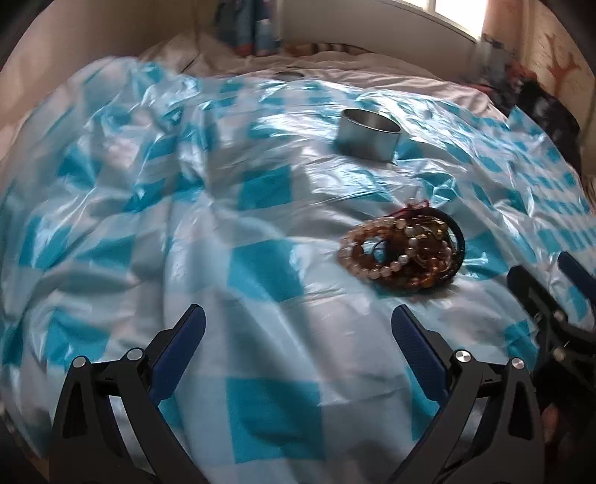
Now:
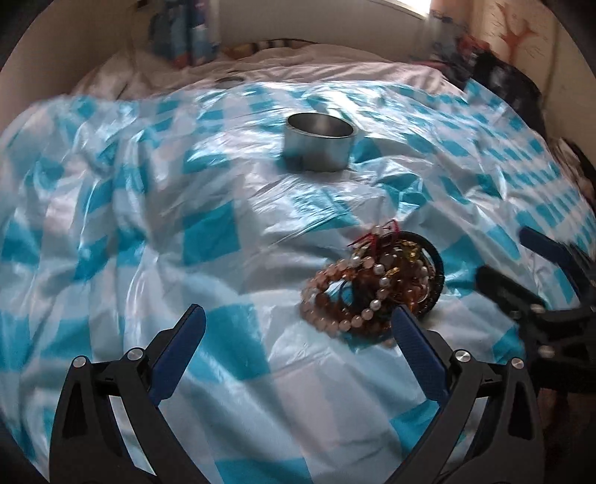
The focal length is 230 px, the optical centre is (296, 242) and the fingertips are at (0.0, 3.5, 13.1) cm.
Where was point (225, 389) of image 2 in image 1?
[259, 306]
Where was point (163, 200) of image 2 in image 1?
[226, 157]
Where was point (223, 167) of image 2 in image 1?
[283, 140]
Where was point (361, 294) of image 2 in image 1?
[391, 254]
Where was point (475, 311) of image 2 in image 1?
[490, 293]
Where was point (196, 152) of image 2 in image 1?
[259, 124]
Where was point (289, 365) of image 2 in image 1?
[322, 292]
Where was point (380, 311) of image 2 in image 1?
[407, 268]
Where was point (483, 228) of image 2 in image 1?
[506, 231]
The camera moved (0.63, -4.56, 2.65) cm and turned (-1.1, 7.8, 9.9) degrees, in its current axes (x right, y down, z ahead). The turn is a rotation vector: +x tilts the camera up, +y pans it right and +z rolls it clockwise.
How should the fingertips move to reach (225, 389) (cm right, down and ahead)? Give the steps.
Same point in image 1: (259, 306)
Lens distortion: too large to triangulate
Depth by eye ~ 11.2 cm
Right of the camera ~ -4.2 cm
Down from the camera ~ 8.8 cm
From the fingertips = (right, down, depth) - fingertips = (-4.2, 8.8, 11.2) - (0.0, 3.5, 13.1) = (-4.2, 5.3, -1.9) cm
If I closed now, would that point be between the fingertips? no
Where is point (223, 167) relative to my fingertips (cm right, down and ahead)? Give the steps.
Same point in image 1: (283, 140)
Lens distortion: too large to triangulate
Depth by eye ~ 24.5 cm
Right of the camera ~ -8.4 cm
Down from the camera ~ -8.6 cm
From the fingertips = (right, down, depth) - fingertips = (-8.4, -8.6, 24.5) - (0.0, 3.5, 13.1) = (-8.4, -12.1, 11.4) cm
If I closed now, would that point be between the fingertips? no
